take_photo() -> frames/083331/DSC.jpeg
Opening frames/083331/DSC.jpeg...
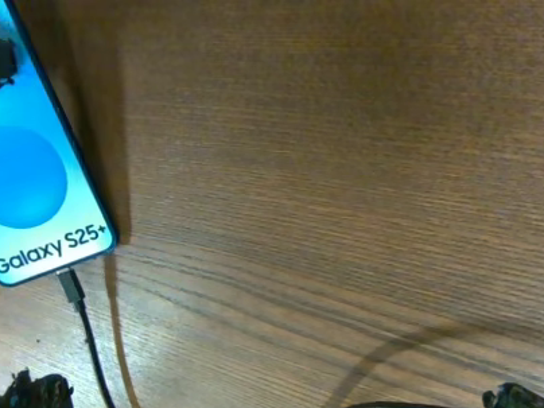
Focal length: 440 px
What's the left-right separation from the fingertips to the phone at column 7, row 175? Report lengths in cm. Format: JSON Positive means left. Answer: {"left_cm": 15}
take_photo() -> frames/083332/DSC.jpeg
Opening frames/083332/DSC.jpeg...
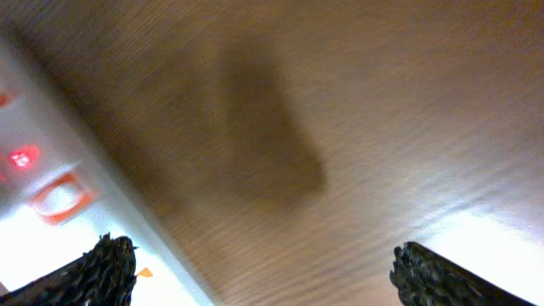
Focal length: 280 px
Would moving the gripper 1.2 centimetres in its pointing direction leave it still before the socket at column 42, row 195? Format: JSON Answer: {"value": true}
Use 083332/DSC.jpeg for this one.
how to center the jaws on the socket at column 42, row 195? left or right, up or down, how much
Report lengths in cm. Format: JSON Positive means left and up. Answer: {"left_cm": 10, "up_cm": 0}
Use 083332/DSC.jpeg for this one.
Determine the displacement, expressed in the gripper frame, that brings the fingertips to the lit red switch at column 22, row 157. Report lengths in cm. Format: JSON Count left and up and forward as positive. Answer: {"left_cm": 11, "up_cm": 2, "forward_cm": 3}
